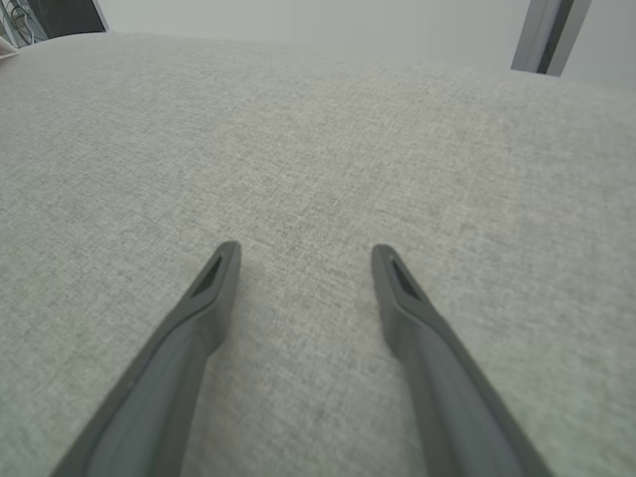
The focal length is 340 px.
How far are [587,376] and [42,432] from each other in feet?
0.439

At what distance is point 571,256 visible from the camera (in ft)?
0.338

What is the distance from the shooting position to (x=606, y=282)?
0.316 ft

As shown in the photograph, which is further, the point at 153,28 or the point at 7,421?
the point at 153,28

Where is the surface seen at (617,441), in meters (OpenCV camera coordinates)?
(0.064, 0.044, 0.070)

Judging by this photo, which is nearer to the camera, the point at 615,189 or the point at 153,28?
the point at 615,189

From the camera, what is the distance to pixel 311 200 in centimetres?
12.9

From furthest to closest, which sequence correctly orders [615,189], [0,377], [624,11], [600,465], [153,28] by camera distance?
[153,28] > [624,11] > [615,189] > [0,377] > [600,465]

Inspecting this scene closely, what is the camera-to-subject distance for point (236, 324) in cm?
9.5

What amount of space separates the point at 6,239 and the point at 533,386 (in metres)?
0.186

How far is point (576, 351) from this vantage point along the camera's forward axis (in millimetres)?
83

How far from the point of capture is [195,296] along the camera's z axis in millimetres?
83

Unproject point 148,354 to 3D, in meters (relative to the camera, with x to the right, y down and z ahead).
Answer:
(-0.034, 0.024, 0.067)

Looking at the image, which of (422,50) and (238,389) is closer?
(238,389)

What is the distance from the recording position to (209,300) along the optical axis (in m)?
0.081

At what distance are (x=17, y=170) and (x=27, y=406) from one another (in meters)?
0.137

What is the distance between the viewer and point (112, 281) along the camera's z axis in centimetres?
10.9

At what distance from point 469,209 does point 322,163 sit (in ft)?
0.203

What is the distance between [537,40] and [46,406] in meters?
0.588

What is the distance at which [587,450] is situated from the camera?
69mm

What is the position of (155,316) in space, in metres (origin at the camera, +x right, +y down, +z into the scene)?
(-0.049, 0.023, 0.099)

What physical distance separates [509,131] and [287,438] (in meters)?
0.155

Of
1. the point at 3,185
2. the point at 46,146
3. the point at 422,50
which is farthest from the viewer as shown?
the point at 422,50
